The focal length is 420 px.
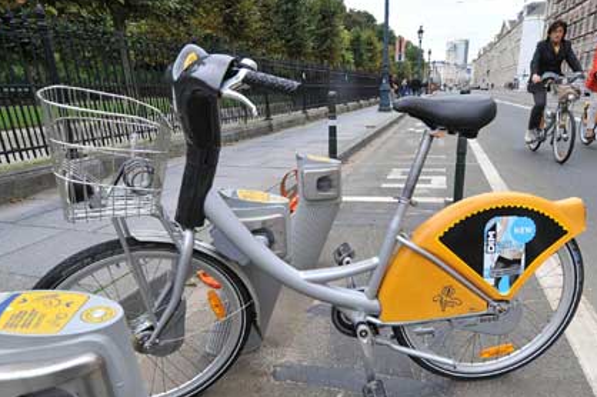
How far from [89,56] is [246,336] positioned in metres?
5.46

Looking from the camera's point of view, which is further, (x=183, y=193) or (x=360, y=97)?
(x=360, y=97)

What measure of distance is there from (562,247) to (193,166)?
1793 millimetres

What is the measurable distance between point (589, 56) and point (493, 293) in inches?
2664

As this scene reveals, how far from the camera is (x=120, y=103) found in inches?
243

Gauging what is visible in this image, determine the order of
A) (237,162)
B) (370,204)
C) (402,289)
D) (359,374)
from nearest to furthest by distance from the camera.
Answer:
(402,289) < (359,374) < (370,204) < (237,162)

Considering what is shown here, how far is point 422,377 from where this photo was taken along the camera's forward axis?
2.14 metres

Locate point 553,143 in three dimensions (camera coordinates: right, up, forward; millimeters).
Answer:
(4301, 923, 6861)

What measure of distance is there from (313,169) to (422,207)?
228 centimetres

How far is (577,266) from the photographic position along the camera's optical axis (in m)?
2.03

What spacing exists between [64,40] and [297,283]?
530 cm

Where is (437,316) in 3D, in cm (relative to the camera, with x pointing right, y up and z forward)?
(65, -55, 190)

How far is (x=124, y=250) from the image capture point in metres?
1.74

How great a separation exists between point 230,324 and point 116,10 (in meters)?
9.28

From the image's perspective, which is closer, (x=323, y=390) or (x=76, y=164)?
(x=76, y=164)

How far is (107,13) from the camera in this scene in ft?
33.8

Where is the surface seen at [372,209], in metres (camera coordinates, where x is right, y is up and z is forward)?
(0.86, -0.13, 4.85)

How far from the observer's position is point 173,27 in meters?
13.8

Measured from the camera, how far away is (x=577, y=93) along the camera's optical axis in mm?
6801

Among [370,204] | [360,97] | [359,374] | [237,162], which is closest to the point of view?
[359,374]

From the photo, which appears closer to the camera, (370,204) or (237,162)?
(370,204)

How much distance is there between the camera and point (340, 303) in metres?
1.87

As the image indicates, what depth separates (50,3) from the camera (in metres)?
8.13
